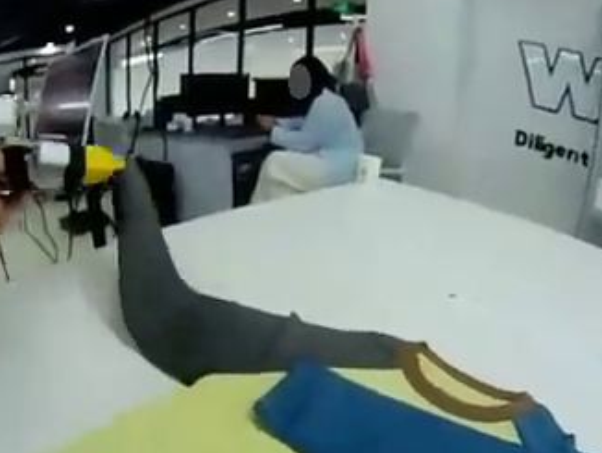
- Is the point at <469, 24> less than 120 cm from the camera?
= No
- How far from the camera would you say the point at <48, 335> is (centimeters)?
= 35.6
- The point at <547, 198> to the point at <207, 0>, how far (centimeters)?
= 443.4
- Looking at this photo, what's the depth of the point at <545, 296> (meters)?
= 0.512
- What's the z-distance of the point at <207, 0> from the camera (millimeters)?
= 4380
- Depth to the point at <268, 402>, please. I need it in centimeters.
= 28.9
